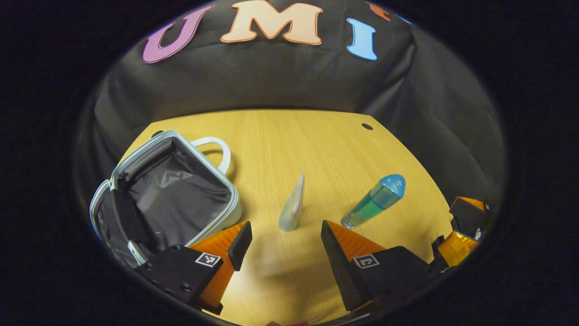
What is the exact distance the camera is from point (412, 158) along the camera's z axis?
406mm

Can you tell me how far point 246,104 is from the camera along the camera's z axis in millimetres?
503

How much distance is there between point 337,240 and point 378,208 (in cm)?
8.8

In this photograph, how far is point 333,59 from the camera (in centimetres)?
37.7

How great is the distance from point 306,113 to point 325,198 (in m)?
0.412

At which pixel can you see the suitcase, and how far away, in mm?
(174, 194), 213 mm

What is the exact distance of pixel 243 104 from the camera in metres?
0.502

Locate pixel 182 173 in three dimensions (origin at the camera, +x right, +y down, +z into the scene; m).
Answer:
(-0.231, 0.019, 0.251)

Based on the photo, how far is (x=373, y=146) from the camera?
16.59 inches

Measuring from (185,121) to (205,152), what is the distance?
0.279m

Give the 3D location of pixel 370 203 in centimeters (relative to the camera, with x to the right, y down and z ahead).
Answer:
(10.4, 5.5, 15.8)

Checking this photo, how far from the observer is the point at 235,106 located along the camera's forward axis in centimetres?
50.3

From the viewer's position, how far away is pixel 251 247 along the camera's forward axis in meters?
0.185

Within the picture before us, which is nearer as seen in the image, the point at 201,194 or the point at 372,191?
the point at 372,191

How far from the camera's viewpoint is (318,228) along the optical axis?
0.711ft

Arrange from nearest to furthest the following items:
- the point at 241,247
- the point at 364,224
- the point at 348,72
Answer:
the point at 241,247
the point at 364,224
the point at 348,72

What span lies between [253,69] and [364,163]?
498mm

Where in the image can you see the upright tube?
[293,206]

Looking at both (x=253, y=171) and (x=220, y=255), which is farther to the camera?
(x=253, y=171)
